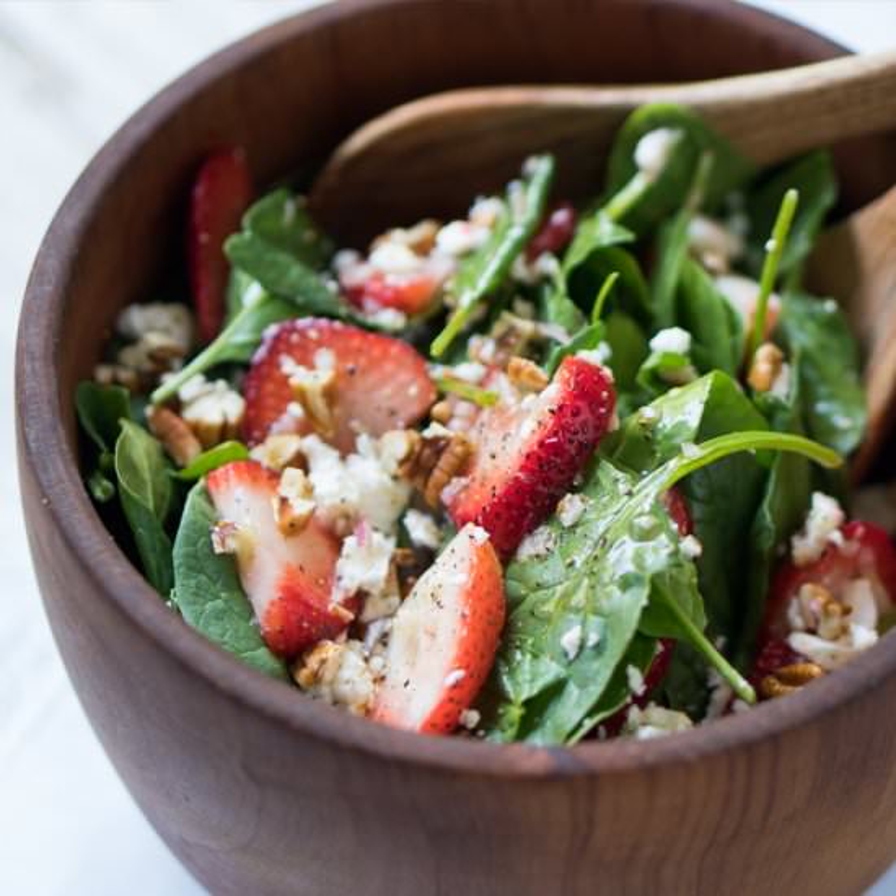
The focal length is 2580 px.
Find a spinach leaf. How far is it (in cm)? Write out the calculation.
Location: (774, 510)
Opposite edges: (748, 660), (797, 357)
Span in pixels = √((797 − 748)² + (660 − 357)²) = 307 px
Physical span ≈ 5.7 cm
Depth = focal length × physical span / span in pixels = 2580 × 5.7 / 307 = 47.9 cm
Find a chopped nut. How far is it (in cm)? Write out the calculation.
Location: (315, 390)
Opposite edges: (315, 355), (326, 437)
Span in pixels = √((326 − 315)² + (437 − 355)²) = 83 px
Physical span ≈ 1.5 cm
Depth = focal length × physical span / span in pixels = 2580 × 1.5 / 83 = 46.6 cm
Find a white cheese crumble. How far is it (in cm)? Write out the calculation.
Location: (364, 562)
Opposite edges: (347, 597), (377, 531)
Span in pixels = √((377 − 347)² + (597 − 531)²) = 72 px
Physical span ≈ 1.3 cm
Depth = focal length × physical span / span in pixels = 2580 × 1.3 / 72 = 46.6 cm
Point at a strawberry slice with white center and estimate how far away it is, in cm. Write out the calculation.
Location: (443, 639)
Opposite edges: (409, 730), (484, 531)
Span in pixels = √((484 − 409)² + (730 − 531)²) = 213 px
Physical span ≈ 3.6 cm
Depth = focal length × physical span / span in pixels = 2580 × 3.6 / 213 = 43.6 cm
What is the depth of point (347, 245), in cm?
54.4
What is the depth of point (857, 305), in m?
0.522
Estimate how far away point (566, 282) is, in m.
0.506
